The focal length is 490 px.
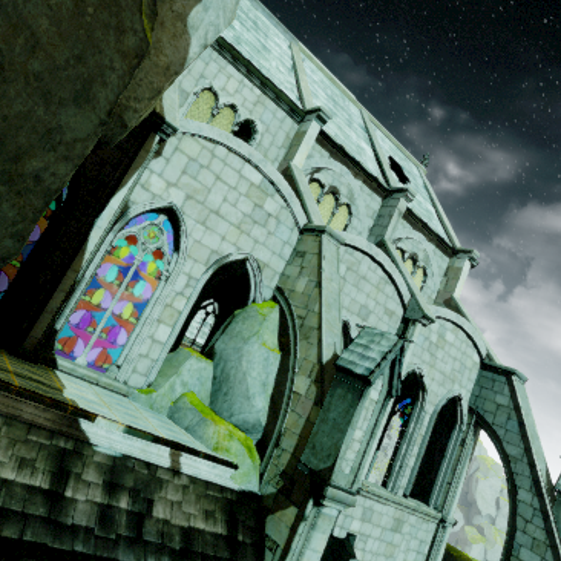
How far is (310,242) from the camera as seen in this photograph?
14.9 metres

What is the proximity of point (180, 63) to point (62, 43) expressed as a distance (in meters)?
3.90

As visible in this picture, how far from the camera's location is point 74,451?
919 centimetres

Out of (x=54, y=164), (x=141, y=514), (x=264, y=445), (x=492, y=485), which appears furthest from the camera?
(x=492, y=485)

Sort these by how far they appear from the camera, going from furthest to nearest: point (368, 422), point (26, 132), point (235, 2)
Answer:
point (368, 422) > point (235, 2) > point (26, 132)

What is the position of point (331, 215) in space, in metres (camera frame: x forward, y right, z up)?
(20.86, 2.18, 2.87)

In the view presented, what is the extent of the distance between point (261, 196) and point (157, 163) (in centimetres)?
338

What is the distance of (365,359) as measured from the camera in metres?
11.4

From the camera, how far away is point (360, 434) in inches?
444

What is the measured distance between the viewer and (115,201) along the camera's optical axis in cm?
1140

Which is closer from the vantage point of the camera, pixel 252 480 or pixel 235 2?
pixel 235 2

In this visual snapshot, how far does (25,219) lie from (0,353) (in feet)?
20.7

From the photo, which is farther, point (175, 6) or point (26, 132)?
point (175, 6)

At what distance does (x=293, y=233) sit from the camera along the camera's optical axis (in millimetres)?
15274

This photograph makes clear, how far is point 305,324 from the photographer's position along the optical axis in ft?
44.1

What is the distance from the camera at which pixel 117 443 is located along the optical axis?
32.4 feet

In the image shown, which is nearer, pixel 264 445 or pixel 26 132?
pixel 26 132

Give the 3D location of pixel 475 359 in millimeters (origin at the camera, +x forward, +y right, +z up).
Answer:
(22074, 8306, -3195)

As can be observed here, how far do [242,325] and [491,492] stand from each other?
8211 centimetres

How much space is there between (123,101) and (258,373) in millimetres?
8048

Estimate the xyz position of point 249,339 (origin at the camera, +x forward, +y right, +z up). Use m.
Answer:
(13.59, -0.87, -1.51)

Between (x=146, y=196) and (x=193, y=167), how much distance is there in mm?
1565

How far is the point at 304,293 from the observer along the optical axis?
46.1ft
